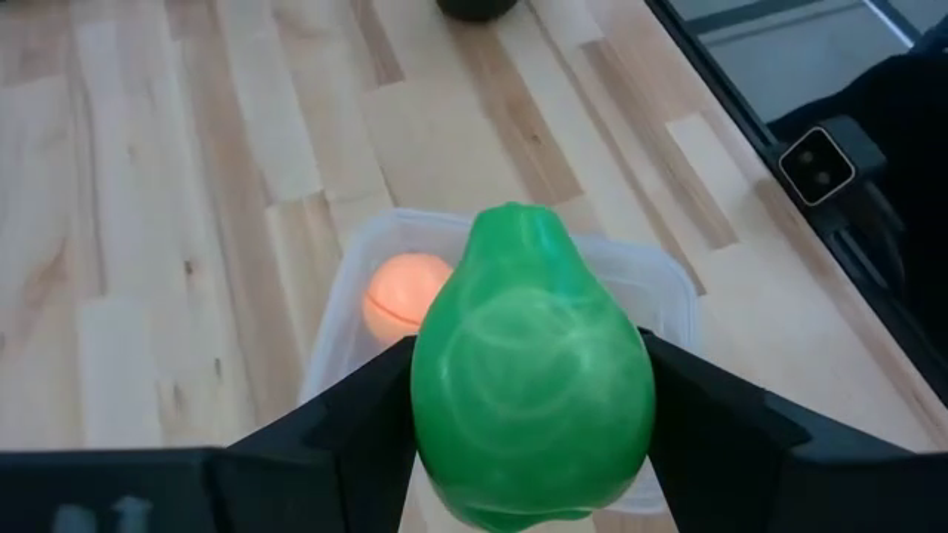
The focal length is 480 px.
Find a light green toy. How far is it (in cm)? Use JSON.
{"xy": [535, 387], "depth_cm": 7.0}
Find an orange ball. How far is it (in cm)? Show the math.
Location: (406, 283)
Edges: (375, 337), (424, 254)
Size in pixels = √((424 − 375)² + (337 − 254)²) = 96 px
Physical size ≈ 4.9 cm
Depth = focal length × physical size / size in pixels = 480 × 4.9 / 96 = 24.5 cm
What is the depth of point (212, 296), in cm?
31.7
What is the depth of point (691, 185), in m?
0.36
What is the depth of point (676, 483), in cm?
8.4
